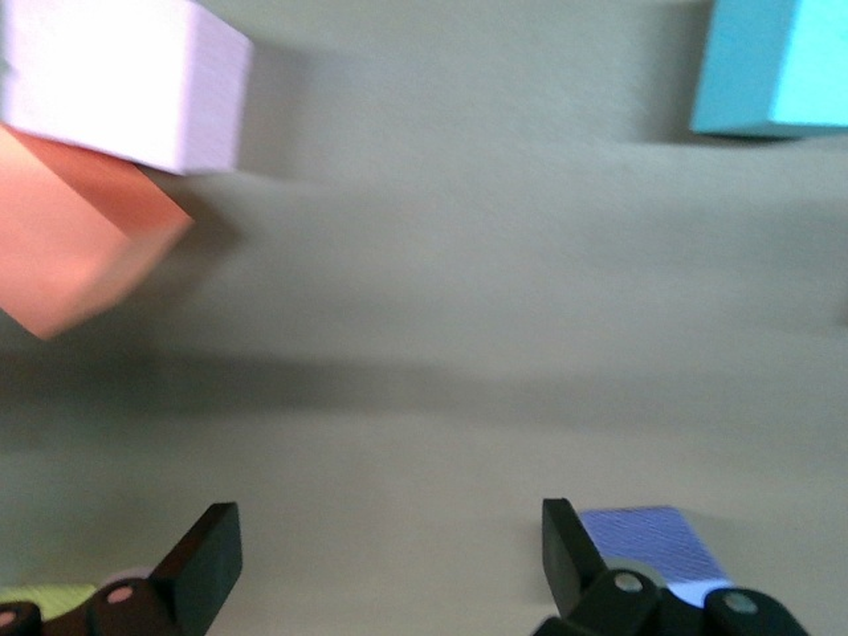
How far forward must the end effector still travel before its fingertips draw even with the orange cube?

Roughly 0.03 m.

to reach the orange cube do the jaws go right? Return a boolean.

False

